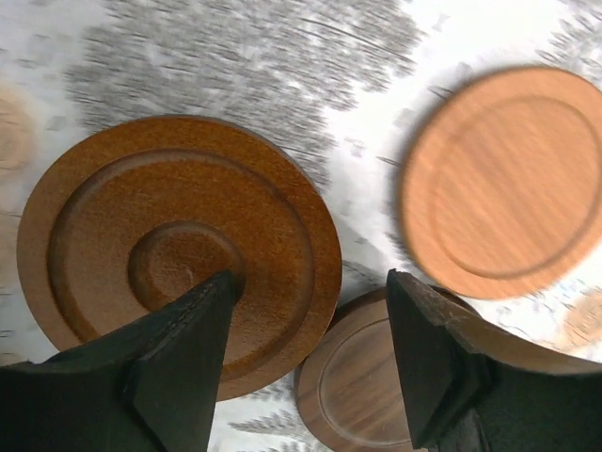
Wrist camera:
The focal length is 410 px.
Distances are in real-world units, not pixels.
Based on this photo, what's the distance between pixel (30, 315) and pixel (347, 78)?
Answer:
0.147 m
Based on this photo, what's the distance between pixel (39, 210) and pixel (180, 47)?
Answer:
0.070 m
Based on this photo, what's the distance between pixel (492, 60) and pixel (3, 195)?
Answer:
0.175 m
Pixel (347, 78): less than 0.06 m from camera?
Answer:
No
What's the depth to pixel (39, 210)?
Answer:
0.135 m
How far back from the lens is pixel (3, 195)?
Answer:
0.142 m
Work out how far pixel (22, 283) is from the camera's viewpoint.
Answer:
0.142 m
